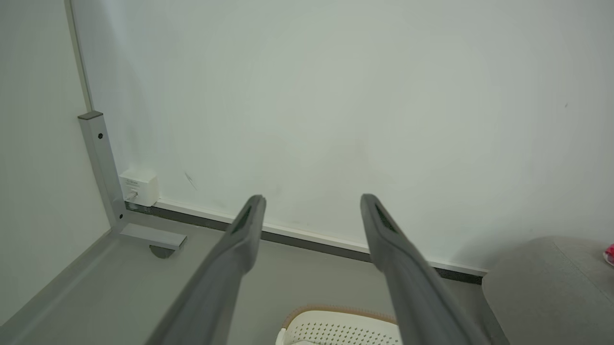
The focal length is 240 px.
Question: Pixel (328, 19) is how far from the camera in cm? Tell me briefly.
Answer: About 46.5 cm.

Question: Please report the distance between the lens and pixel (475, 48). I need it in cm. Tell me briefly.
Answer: It's 46.3 cm away.

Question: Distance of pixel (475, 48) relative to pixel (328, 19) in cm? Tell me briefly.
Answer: roughly 30.6 cm

